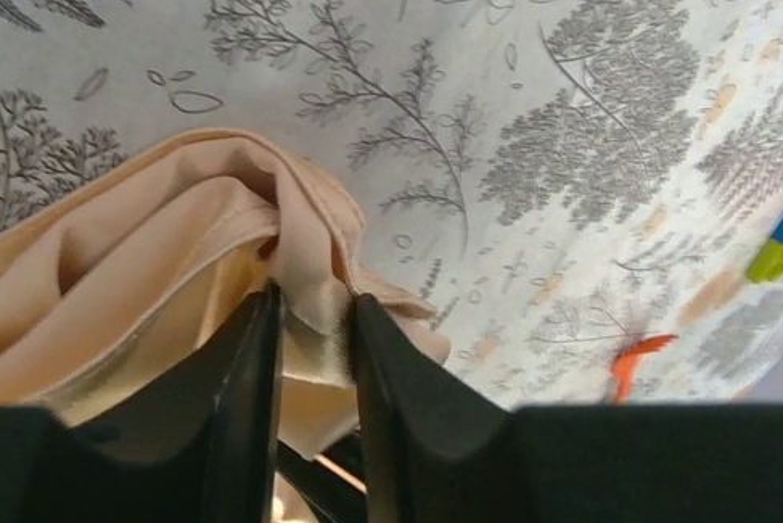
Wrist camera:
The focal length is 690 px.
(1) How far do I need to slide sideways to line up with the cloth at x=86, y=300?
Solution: I'd say 1.5 inches to the left.
